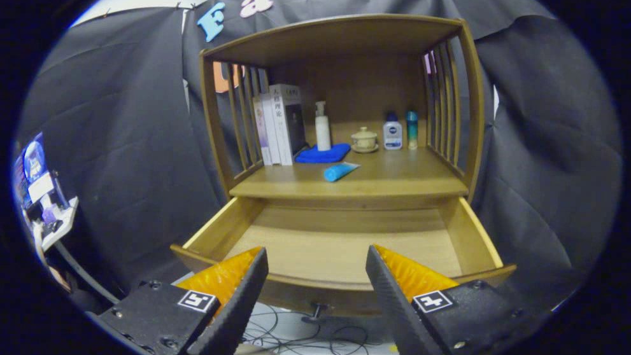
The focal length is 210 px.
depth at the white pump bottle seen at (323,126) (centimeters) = 64.8
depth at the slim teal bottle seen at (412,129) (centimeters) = 60.7
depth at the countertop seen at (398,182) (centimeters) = 41.1
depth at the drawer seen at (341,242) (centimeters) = 41.7
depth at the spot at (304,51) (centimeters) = 48.2
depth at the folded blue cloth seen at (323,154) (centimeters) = 60.1
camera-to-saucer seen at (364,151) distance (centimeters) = 62.3
